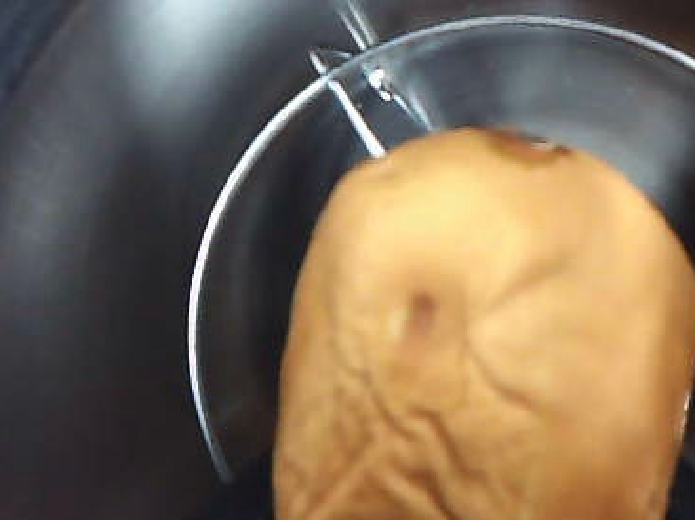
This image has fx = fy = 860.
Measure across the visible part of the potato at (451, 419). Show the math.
Physical size ≈ 4.2 cm
Edge pixels: (281, 406), (681, 438)
Size in the image = √((681 − 281)² + (438 − 406)²) = 401 px
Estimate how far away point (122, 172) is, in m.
0.181
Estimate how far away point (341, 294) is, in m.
0.086
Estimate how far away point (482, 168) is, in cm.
8.7
